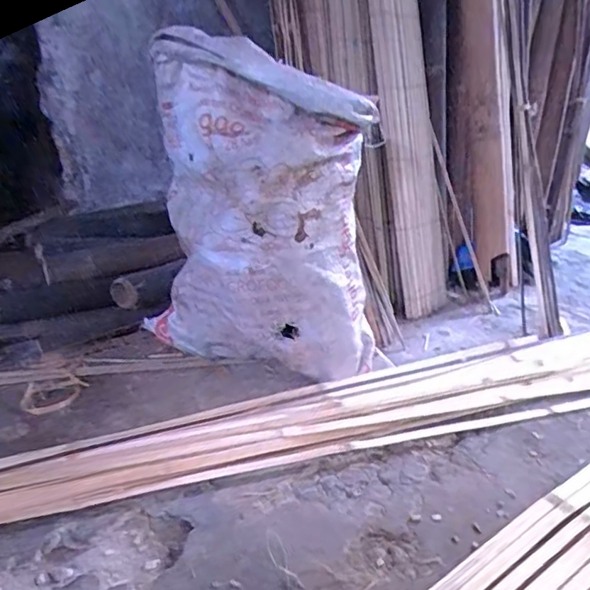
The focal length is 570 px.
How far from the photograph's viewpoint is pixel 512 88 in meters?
1.534

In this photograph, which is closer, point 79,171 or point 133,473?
point 133,473

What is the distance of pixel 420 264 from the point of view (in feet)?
5.036

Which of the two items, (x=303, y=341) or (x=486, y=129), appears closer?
(x=303, y=341)

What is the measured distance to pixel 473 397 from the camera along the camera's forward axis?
111.3 centimetres

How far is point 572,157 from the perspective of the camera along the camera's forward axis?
6.736 ft

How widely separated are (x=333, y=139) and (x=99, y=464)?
71.5cm

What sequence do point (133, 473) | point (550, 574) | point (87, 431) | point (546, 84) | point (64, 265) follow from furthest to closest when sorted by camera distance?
point (546, 84)
point (64, 265)
point (87, 431)
point (133, 473)
point (550, 574)

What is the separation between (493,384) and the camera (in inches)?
45.04

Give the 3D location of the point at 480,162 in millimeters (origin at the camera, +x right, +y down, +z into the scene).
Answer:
(526, -375, 1606)

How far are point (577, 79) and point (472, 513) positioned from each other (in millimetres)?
1739

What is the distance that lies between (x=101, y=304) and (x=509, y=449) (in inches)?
41.39

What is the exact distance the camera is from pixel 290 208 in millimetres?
980

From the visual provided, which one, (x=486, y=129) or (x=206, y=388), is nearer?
(x=206, y=388)

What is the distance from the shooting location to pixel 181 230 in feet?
3.837

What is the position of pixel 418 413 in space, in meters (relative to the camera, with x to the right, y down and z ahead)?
(0.233, 0.224, 1.072)

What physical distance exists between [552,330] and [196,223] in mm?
869

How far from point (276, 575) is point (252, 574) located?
0.032 m

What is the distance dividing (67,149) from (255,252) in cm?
121.7

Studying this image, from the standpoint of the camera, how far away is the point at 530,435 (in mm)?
1026

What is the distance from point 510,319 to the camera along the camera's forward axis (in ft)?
4.697

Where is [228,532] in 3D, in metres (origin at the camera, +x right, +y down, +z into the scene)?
(-0.095, 0.338, 0.808)

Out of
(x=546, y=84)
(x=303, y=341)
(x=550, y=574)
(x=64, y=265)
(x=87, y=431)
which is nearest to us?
(x=550, y=574)
